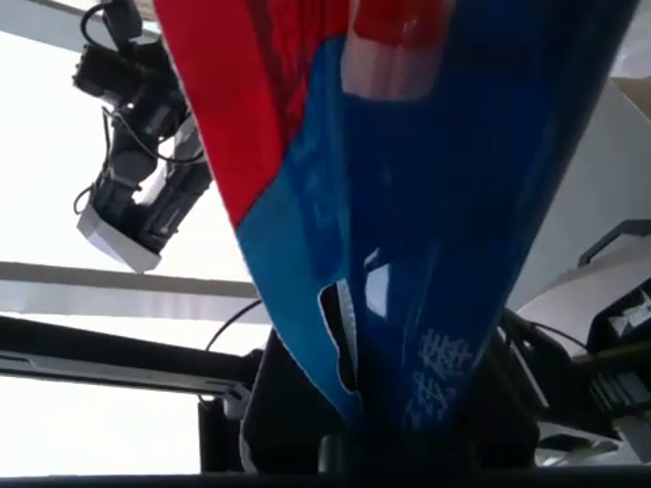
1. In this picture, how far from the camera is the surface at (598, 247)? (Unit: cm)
105.8 cm
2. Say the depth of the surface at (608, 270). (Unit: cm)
94.2 cm
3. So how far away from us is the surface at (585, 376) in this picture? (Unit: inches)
31.6 in
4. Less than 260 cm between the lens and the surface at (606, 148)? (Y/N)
Y
